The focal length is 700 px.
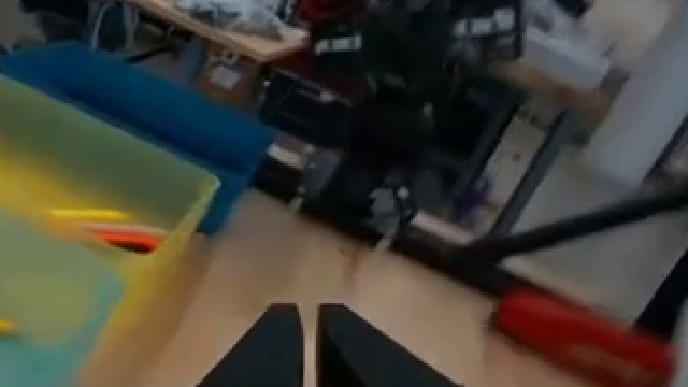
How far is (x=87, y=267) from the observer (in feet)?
1.208

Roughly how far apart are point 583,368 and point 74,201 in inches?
20.21

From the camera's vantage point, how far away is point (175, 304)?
0.494m

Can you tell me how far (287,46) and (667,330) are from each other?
1643 millimetres

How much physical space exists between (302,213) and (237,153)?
9.9 cm

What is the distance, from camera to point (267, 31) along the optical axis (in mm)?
2242

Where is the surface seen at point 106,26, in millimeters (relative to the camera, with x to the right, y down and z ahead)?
(-1095, -768, 3124)

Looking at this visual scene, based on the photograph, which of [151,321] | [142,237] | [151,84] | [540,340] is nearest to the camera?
[151,321]

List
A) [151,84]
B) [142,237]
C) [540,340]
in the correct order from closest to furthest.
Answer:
[142,237]
[540,340]
[151,84]

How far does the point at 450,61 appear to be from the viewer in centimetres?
61.1

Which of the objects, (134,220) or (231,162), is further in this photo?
(231,162)

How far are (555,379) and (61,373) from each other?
47.9cm

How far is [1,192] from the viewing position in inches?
20.15

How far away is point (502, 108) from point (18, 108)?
3137mm

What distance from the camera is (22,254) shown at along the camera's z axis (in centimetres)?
36.6

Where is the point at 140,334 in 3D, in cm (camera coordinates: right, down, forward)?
(-13.3, 9.2, 43.9)

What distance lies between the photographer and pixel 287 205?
779 millimetres

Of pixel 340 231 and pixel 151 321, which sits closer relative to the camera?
pixel 151 321

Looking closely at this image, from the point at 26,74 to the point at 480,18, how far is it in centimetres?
43.5

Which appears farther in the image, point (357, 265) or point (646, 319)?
point (646, 319)

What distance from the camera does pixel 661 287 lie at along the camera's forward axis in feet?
2.627

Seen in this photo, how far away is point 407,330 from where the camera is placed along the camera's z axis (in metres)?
0.631

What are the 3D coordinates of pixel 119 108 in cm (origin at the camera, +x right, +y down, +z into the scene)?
(-25.5, -9.7, 77.0)
